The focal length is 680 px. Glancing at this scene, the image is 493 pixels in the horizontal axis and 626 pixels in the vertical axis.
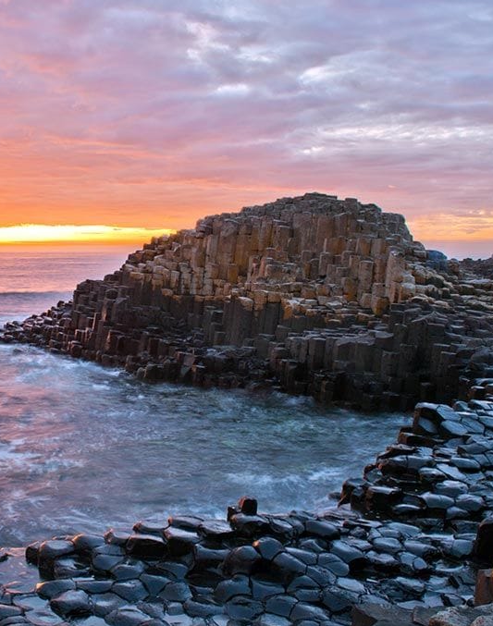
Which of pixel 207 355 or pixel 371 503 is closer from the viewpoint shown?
pixel 371 503

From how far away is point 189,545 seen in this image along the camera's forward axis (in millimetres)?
7579

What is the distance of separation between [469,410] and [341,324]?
8368 mm

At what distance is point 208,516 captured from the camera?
9884 mm

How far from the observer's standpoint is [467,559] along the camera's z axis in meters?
7.43

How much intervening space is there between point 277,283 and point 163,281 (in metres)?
6.08

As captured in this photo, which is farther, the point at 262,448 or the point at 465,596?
the point at 262,448

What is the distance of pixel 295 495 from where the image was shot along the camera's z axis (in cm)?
1101

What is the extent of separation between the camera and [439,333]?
17.6 metres

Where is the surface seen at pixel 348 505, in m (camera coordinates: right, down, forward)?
(1.43, 2.70, 9.51)

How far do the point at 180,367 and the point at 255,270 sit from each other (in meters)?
6.36

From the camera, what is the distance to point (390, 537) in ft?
26.1

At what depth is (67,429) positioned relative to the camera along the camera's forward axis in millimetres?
15238

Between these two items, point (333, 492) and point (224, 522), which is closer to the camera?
point (224, 522)

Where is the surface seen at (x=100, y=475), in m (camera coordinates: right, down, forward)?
(-2.54, 2.83, 11.81)

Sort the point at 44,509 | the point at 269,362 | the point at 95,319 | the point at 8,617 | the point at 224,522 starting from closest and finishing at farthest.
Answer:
the point at 8,617, the point at 224,522, the point at 44,509, the point at 269,362, the point at 95,319

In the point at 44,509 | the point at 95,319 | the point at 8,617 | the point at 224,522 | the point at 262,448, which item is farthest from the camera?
the point at 95,319

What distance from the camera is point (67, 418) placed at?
16.3m

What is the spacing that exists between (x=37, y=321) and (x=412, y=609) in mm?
27705

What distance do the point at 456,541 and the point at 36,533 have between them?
544 centimetres

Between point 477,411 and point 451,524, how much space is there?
15.4ft

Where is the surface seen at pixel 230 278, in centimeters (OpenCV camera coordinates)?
(-62, -135, 2680)

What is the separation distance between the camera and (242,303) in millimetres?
23235
